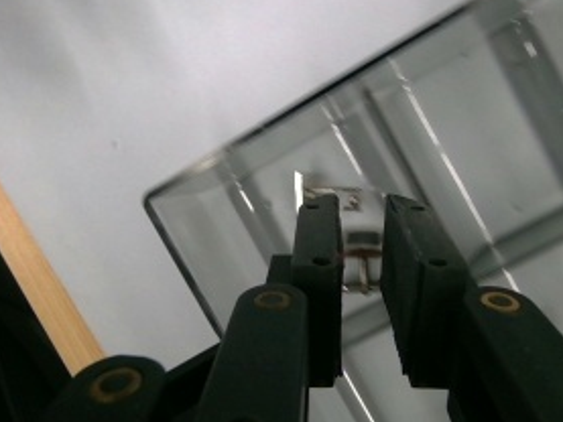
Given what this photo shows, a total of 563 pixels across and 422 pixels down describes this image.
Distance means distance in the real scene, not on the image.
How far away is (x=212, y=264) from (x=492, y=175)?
0.322 feet

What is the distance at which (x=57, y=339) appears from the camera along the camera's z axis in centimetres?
19.6

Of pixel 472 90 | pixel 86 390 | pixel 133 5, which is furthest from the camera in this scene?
pixel 133 5

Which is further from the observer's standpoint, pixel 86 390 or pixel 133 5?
pixel 133 5

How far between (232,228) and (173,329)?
4.4 cm

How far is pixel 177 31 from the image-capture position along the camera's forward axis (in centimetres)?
15.0

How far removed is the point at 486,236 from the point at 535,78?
0.167 ft

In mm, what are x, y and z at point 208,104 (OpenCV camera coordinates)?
(-24, -36, 151)

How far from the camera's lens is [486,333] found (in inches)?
2.33

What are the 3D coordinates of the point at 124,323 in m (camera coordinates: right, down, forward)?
(-0.057, 0.041, 0.167)

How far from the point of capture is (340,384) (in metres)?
0.153

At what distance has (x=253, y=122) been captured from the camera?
5.85 inches

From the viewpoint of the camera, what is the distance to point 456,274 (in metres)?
0.071

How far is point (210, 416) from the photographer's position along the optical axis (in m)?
0.048

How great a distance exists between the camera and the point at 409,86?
136 mm

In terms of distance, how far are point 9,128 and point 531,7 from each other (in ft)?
0.591

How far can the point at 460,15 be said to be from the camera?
0.430 feet

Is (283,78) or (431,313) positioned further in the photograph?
(283,78)

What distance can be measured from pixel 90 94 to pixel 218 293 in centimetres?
8.2

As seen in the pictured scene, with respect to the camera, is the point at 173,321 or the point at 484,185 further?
the point at 173,321

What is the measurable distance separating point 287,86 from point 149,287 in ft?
0.283

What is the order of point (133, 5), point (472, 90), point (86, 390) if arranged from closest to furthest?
point (86, 390), point (472, 90), point (133, 5)

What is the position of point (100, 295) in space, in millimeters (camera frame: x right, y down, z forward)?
(-66, 31, 168)
